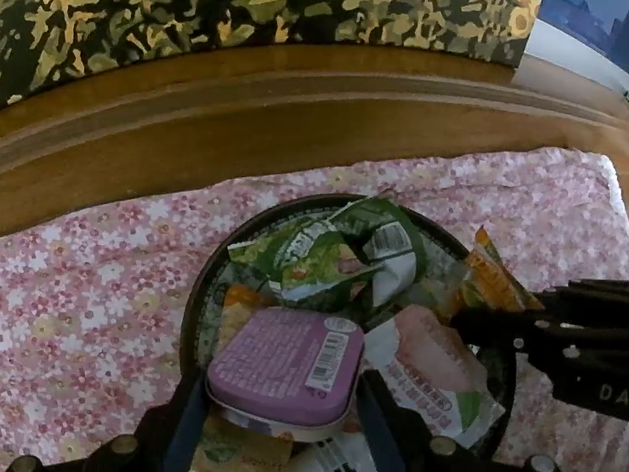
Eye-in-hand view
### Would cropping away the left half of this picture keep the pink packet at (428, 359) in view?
yes

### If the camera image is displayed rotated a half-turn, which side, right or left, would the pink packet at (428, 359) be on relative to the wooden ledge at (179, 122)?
left

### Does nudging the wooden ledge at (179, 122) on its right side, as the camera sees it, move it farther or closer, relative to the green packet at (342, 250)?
farther

